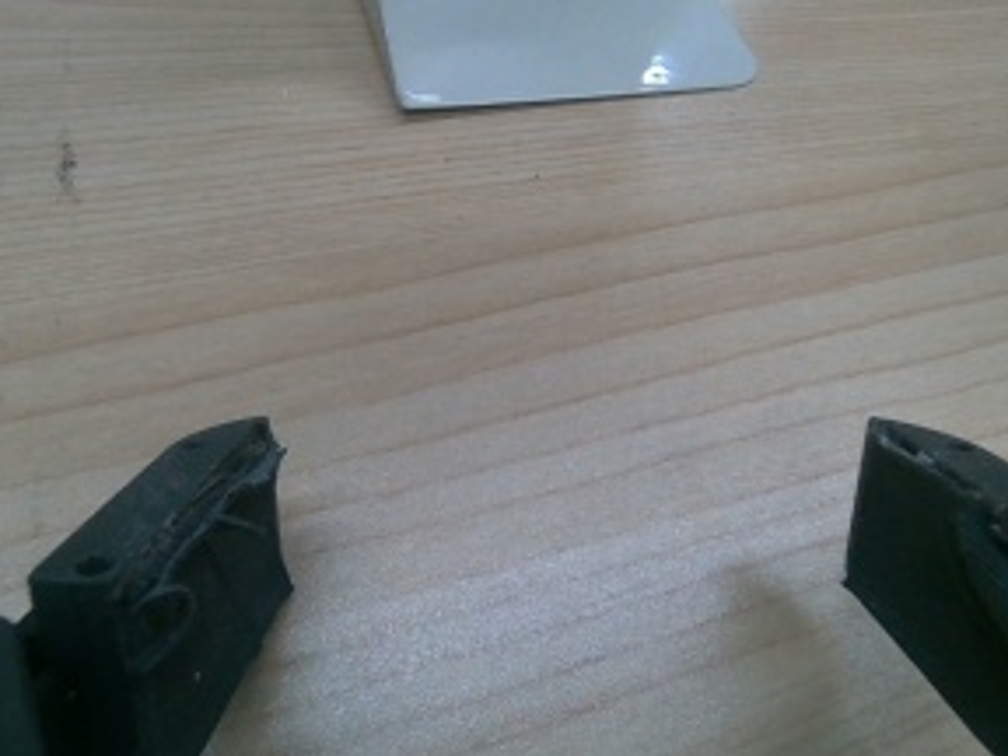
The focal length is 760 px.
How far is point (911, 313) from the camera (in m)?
0.141
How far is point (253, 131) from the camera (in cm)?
14.7
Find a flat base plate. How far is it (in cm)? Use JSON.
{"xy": [558, 50], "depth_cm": 16.6}
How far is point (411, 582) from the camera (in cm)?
10.8
